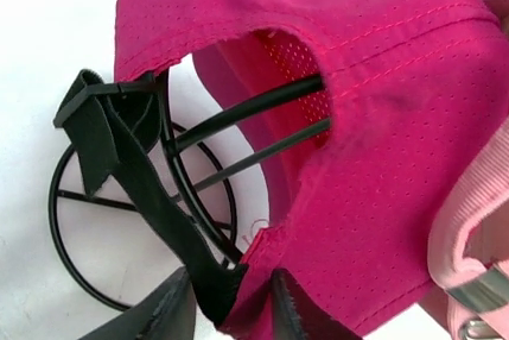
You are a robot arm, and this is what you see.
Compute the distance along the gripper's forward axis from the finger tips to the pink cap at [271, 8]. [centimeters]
4.8 cm from the fingertips.
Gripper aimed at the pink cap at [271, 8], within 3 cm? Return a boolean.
False
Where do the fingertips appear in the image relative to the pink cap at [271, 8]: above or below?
The fingertips appear below the pink cap at [271, 8] in the image.
